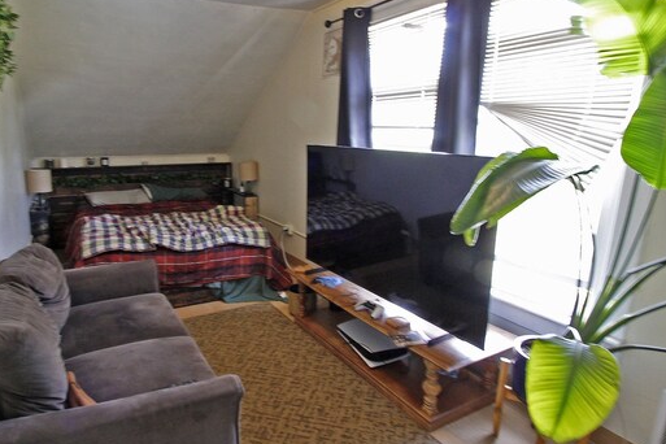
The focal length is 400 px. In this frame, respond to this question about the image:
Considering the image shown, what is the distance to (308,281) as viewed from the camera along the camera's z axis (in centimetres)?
280

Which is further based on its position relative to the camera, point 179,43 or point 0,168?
point 179,43

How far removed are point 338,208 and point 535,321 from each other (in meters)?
1.26

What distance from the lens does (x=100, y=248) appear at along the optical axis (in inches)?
121

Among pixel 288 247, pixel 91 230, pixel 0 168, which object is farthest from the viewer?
pixel 288 247

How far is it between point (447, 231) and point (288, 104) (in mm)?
2674

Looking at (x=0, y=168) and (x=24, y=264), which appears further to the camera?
(x=0, y=168)

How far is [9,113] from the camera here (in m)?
3.03

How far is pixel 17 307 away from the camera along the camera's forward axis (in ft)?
4.69

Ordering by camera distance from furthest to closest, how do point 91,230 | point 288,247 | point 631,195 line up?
point 288,247 → point 91,230 → point 631,195

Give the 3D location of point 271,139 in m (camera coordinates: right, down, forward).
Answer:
(-0.69, -0.93, 4.44)

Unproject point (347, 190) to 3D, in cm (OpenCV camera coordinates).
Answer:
(8, -20, 253)

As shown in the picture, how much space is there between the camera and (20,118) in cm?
360

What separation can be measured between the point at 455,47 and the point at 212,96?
306cm

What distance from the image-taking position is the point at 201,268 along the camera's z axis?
3370 millimetres

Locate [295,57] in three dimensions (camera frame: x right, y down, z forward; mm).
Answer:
(-380, -1629, 3911)

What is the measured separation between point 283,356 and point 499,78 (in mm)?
2083

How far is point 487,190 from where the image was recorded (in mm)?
1283

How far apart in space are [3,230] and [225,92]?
269 centimetres

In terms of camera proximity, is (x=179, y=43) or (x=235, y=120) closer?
(x=179, y=43)

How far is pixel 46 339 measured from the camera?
1.32m

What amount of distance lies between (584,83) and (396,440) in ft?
6.05

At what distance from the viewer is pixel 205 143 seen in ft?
17.3
